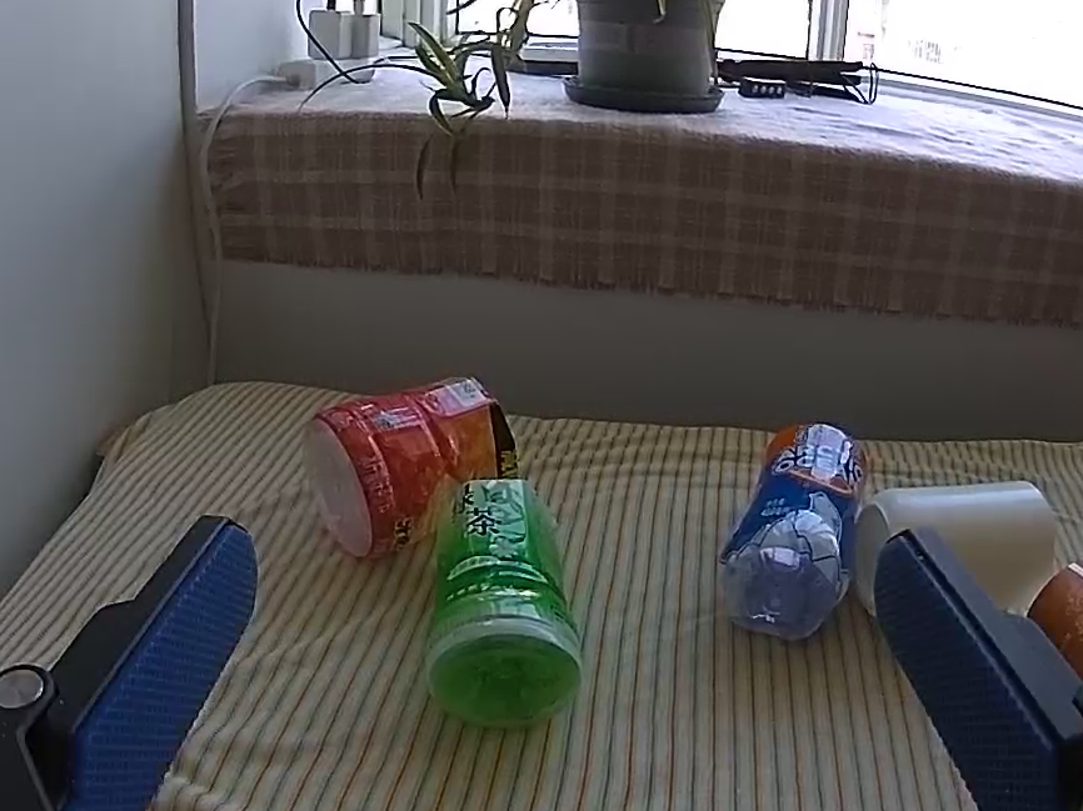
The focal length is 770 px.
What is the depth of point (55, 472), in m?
0.446
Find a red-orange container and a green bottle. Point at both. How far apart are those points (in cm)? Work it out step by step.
Red-orange container: at (384, 461), depth ≈ 36.1 cm
Green bottle: at (503, 630), depth ≈ 27.8 cm
Gap in the image plane ≈ 8.0 cm
Depth gap = 36.1 - 27.8 = 8.3 cm
Total distance = √(gap in the image plane² + depth gap²) = √(8.0² + 8.3²) = 11.5 cm
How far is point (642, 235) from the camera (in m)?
0.584
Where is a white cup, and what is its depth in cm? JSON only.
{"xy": [996, 529], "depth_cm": 32.5}
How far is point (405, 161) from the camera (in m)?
0.580
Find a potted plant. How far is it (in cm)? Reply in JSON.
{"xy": [649, 10], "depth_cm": 61.0}
